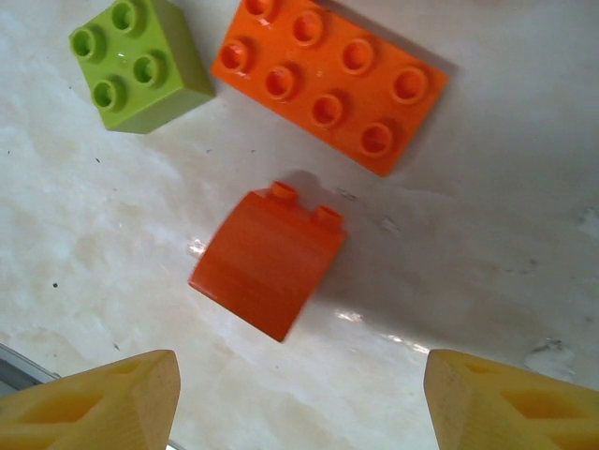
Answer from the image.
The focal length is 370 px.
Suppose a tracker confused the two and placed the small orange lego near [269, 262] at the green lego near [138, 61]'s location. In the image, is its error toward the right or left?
Left

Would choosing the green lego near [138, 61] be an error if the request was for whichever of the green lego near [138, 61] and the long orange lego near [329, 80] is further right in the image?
Yes

